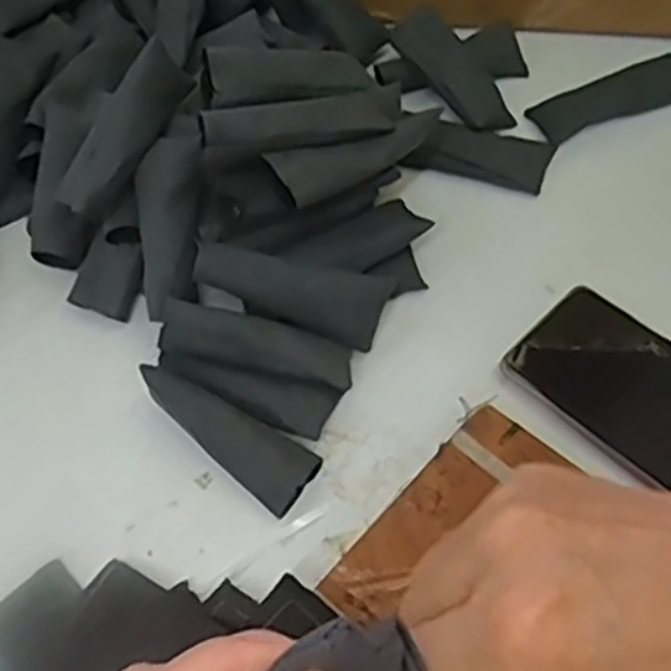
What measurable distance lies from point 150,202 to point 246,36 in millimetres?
155

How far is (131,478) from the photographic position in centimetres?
45.4

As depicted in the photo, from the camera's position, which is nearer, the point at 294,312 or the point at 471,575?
the point at 471,575

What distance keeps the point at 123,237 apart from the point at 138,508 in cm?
15.8

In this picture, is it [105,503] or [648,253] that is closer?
[105,503]

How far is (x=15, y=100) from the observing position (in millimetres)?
547

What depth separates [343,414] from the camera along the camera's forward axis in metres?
0.462

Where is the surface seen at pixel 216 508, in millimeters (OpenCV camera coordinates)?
(-62, 89, 437)

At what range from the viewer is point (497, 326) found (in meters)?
0.482

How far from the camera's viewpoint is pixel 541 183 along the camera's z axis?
0.533m

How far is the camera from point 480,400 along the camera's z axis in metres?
0.453

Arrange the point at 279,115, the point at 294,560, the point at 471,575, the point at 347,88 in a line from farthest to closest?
the point at 347,88, the point at 279,115, the point at 294,560, the point at 471,575

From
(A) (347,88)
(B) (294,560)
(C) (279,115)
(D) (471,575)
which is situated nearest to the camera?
(D) (471,575)

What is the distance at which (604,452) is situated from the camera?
425mm

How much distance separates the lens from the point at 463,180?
0.538 m

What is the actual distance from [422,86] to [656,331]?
235 mm

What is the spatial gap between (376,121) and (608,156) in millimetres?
170

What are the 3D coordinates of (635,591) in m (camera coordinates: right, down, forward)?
(0.069, 0.059, 0.192)

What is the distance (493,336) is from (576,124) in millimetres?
179

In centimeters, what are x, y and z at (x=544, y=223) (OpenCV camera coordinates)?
(13.0, -7.0, 51.6)

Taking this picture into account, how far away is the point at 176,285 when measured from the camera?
1.552 ft

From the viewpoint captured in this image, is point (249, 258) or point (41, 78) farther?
point (41, 78)

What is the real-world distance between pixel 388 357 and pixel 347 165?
110mm
